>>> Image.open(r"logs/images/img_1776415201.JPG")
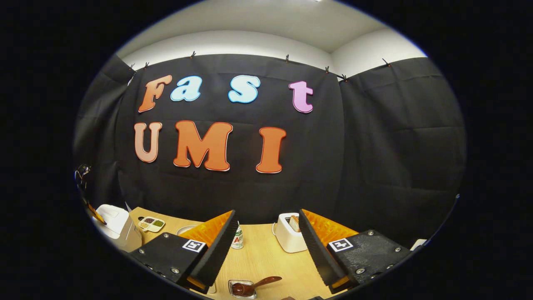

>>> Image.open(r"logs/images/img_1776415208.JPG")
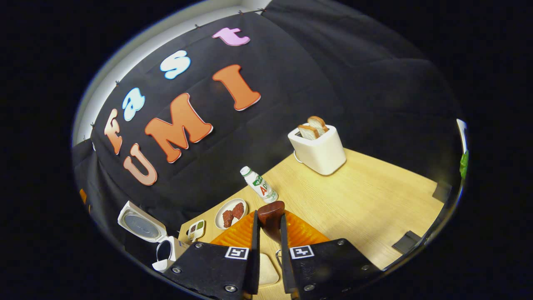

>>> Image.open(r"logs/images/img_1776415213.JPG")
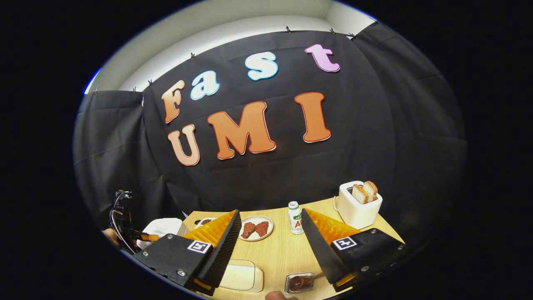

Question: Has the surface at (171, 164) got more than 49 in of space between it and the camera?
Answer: Nope.

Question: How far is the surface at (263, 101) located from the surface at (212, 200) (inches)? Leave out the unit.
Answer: 34.4

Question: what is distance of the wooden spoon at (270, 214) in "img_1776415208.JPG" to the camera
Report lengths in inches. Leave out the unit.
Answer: 4.6

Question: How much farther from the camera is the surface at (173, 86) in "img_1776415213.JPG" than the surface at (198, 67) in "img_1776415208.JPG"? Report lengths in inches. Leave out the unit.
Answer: 7.6

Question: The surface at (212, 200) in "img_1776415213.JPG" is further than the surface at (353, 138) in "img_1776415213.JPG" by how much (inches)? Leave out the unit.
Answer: 9.2

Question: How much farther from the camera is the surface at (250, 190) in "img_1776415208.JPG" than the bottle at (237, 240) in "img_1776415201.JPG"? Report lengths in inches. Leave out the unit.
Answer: 9.3

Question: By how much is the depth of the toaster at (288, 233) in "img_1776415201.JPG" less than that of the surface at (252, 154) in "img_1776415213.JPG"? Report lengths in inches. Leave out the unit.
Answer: 12.5

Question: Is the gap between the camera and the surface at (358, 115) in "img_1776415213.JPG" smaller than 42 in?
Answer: Yep.

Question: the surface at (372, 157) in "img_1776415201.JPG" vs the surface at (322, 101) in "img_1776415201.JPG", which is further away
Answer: surface at (322, 101) in "img_1776415201.JPG"

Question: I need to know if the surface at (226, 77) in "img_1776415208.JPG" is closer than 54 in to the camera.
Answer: Yep.

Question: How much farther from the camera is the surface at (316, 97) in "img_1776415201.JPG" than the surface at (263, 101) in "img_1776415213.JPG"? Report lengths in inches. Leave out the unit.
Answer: 7.6

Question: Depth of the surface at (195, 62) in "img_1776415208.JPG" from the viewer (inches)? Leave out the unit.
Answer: 20.0

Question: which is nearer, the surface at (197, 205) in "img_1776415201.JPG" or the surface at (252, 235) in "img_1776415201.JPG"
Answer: surface at (252, 235) in "img_1776415201.JPG"

